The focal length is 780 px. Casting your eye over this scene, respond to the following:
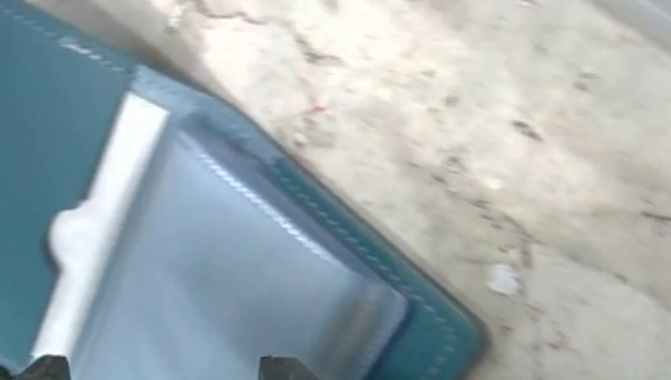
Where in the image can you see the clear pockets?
(223, 307)

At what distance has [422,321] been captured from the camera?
0.500ft

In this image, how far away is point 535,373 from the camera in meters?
0.15

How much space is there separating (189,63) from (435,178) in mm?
70

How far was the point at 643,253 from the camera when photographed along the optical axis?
0.442 ft

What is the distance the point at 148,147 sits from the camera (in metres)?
0.18

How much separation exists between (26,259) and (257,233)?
3.00 inches

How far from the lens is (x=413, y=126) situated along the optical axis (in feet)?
0.51

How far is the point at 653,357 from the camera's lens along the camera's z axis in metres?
0.14

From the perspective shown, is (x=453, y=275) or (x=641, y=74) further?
(x=453, y=275)

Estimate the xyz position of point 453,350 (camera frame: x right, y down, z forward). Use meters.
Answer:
(0.022, 0.031, 0.151)

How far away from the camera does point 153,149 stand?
0.18 metres

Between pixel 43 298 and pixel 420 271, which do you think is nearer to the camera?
pixel 420 271

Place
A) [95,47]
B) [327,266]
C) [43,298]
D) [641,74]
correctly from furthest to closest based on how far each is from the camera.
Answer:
[43,298] > [95,47] > [327,266] > [641,74]

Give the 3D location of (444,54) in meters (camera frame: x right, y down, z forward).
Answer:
(0.019, -0.024, 0.151)

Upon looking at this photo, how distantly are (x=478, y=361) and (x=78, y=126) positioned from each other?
0.11 m

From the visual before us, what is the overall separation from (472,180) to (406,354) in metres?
0.04

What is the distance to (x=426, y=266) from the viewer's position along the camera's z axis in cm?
15.7
